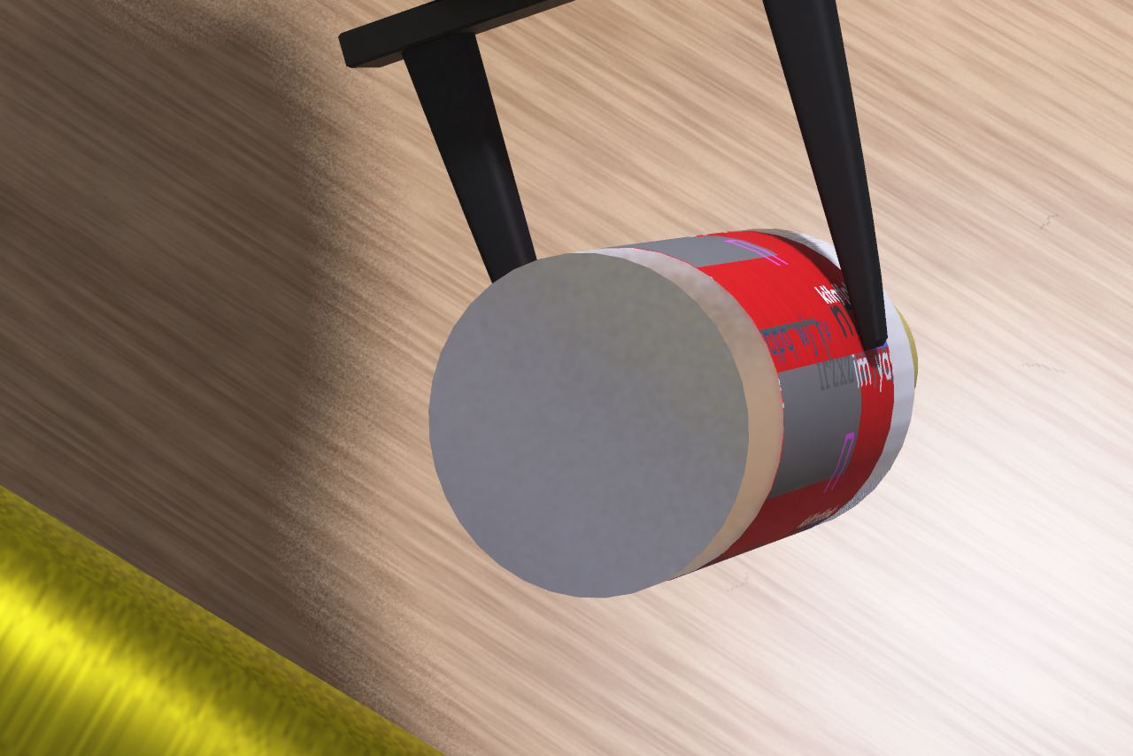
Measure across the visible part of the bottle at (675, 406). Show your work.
True size ≈ 4.9 cm
Endpoints: (619, 246), (728, 558)
Size in pixels = √((728 − 619)² + (558 − 246)²) = 330 px
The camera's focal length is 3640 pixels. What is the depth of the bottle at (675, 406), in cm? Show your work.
Distance = focal length × true size / size in pixels = 3640 × 4.9 / 330 = 54.0 cm
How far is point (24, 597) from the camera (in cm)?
34.5
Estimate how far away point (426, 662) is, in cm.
81.1
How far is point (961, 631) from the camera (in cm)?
81.2
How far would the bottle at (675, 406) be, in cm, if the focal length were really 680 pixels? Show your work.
Distance = focal length × true size / size in pixels = 680 × 4.9 / 330 = 10.1 cm
